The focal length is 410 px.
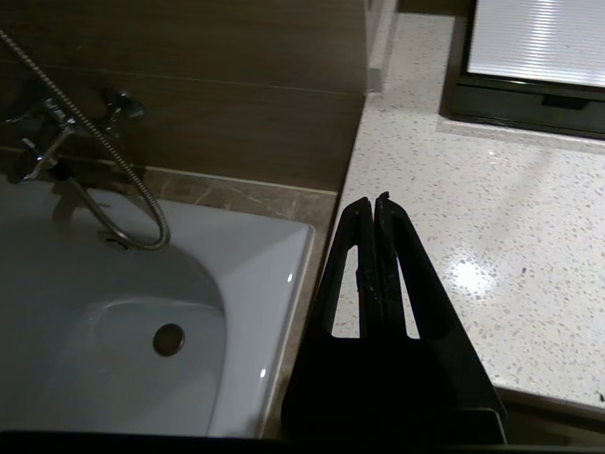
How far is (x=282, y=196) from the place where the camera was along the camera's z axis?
74.8 cm

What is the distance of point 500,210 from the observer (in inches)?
15.99

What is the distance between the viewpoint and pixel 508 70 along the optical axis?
40.4 cm

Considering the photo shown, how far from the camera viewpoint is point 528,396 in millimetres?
332

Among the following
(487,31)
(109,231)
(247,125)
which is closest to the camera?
(487,31)

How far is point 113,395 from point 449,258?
2.174 feet

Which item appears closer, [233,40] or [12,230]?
[233,40]

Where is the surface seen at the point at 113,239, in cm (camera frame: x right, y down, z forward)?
(-33.2, 2.3, 75.5)

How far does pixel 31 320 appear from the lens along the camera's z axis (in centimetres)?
82.1

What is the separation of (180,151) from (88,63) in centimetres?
19.3

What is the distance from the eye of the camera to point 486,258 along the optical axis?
0.388 metres

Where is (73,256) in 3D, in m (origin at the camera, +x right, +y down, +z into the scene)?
(-0.431, 0.056, 0.812)

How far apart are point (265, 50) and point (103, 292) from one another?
614mm

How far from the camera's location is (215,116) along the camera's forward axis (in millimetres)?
610

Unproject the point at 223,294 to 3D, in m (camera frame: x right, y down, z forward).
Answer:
(-0.124, 0.107, 0.665)

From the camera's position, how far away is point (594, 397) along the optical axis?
318 millimetres

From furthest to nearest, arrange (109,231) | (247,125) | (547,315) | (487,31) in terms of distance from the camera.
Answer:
(109,231) → (247,125) → (487,31) → (547,315)

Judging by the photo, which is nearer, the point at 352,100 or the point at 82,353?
the point at 352,100

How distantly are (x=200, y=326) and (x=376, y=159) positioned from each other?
1.657 feet

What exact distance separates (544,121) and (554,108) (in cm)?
2.0

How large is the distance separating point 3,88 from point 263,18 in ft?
1.716

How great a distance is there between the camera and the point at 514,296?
0.367 meters

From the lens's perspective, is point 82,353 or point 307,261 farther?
point 82,353
